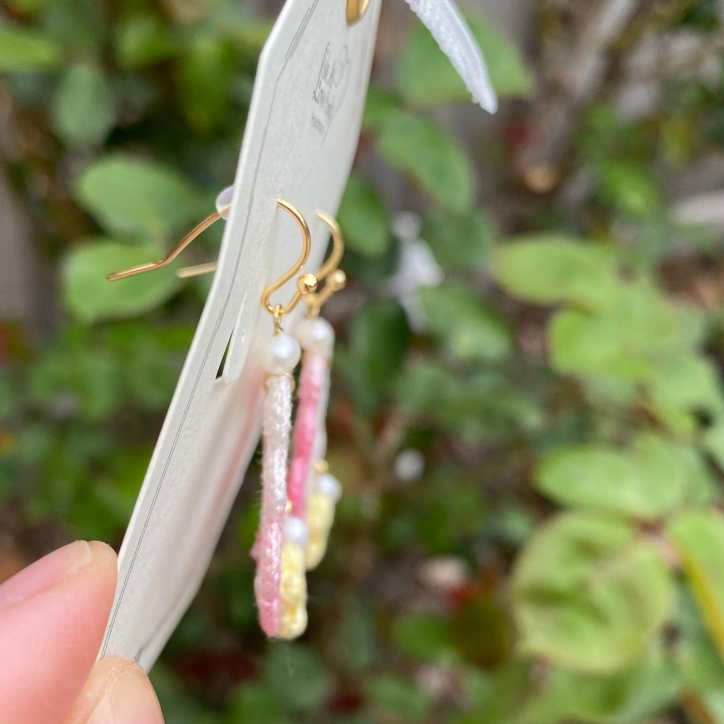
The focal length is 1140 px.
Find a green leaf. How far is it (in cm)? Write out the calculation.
Position in the image: (589, 593)
Edge pixels: (526, 545), (652, 638)
Size in the image = sqrt((652 - 526)^2 + (638 - 545)^2) = 157 px
True size ≈ 3.8 cm
Distance from the camera = focal length * true size / size in the image = 1140 * 3.8 / 157 = 27.6 cm
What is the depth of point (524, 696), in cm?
33.3
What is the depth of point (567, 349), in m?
0.30
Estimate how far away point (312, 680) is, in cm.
37.5
